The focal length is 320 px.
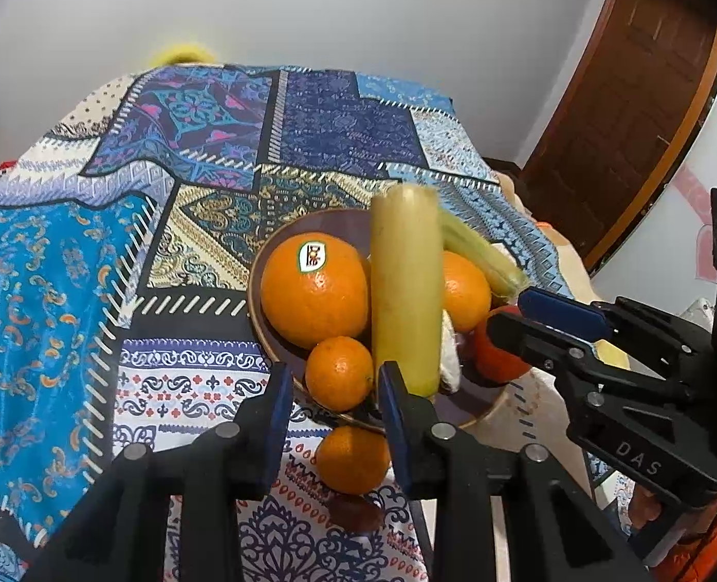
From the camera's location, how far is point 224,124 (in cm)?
31.3

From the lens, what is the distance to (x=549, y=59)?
1244 millimetres

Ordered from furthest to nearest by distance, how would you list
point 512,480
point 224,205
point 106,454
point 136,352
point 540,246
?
1. point 540,246
2. point 224,205
3. point 136,352
4. point 106,454
5. point 512,480

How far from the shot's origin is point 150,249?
0.192 meters

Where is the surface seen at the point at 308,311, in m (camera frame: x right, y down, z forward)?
(-0.023, 0.009, 0.145)

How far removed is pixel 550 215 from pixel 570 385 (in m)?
2.099

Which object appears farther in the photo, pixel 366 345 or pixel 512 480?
pixel 366 345

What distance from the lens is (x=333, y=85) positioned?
1.385ft

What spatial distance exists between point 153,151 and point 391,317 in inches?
10.00

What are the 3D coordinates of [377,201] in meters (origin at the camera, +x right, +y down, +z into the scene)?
(0.009, -0.041, 0.142)

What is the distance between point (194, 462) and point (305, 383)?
0.090 meters

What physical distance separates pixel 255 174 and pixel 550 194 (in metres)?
2.038

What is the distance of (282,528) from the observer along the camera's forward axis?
0.121 metres

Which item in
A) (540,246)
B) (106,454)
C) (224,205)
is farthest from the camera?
(540,246)

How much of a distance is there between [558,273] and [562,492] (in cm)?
33.0

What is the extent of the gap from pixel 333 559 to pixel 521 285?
0.212 m

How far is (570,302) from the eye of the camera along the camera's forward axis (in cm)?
14.5

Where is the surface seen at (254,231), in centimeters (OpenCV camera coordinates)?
(-8.4, -4.8, 24.4)

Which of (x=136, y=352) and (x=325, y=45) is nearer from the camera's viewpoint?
(x=136, y=352)

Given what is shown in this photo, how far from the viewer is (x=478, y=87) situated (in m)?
1.335

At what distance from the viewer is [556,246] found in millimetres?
348

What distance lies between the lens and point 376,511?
127 mm

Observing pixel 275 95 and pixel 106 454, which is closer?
pixel 106 454
